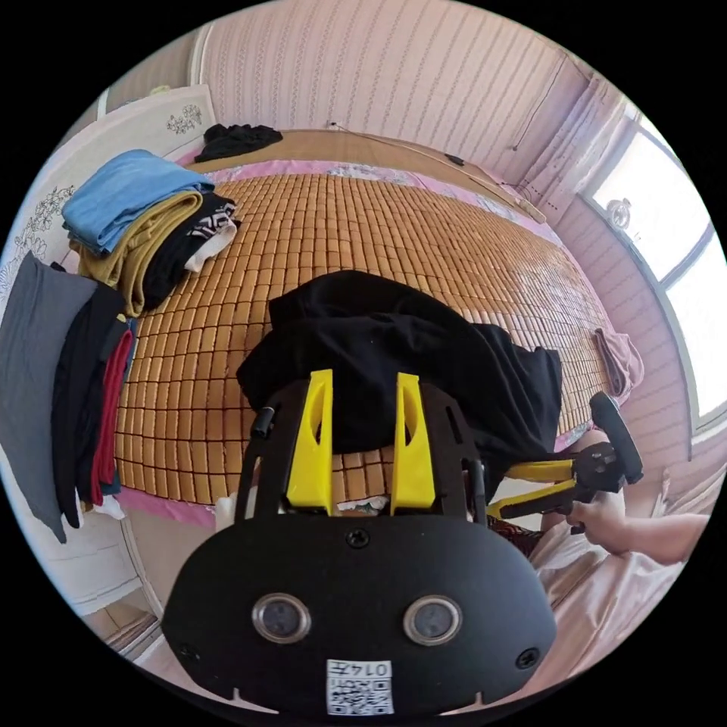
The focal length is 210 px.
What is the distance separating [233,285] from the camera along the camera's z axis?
1.089 feet

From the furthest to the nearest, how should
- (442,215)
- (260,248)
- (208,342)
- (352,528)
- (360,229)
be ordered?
(442,215)
(360,229)
(260,248)
(208,342)
(352,528)

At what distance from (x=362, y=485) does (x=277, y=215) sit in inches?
24.01

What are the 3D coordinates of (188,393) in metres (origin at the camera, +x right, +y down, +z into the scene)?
(-0.264, 0.032, 0.251)

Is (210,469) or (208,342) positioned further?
(208,342)

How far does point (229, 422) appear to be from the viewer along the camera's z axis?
0.253 m

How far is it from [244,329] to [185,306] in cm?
15.0

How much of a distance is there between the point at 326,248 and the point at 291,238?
0.084 meters

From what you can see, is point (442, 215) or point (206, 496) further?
point (442, 215)

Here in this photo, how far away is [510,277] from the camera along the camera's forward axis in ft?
1.727

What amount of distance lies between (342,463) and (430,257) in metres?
0.486

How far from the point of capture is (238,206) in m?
0.428

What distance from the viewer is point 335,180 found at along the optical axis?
21.97 inches

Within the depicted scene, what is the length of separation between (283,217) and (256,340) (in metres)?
0.360

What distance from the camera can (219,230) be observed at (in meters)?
0.310

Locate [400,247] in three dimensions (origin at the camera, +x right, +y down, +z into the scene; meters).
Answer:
(0.081, -0.297, 0.457)

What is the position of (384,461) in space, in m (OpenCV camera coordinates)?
(0.024, 0.122, 0.274)

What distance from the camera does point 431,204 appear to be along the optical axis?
1.964 feet

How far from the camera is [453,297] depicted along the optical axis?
16.92 inches

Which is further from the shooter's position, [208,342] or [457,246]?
[457,246]

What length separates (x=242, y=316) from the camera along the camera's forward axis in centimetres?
31.1

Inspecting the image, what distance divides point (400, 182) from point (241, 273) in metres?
0.737

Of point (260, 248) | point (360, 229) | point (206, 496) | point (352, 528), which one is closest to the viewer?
point (352, 528)
